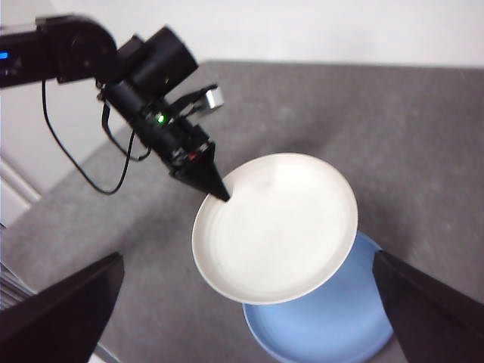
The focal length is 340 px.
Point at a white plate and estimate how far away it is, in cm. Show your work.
Position in the image: (269, 245)
Opposite edges: (215, 289), (335, 169)
Size in the image = √((335 − 215)² + (289 − 169)²) = 170 px
Real size ≈ 19.5 cm
Depth = focal length × real size / size in the image = 340 × 19.5 / 170 = 39.0 cm
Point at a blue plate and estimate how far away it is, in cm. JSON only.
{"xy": [336, 324], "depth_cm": 42.1}
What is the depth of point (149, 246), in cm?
60.2
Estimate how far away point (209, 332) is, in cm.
46.7
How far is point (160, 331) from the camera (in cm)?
48.8
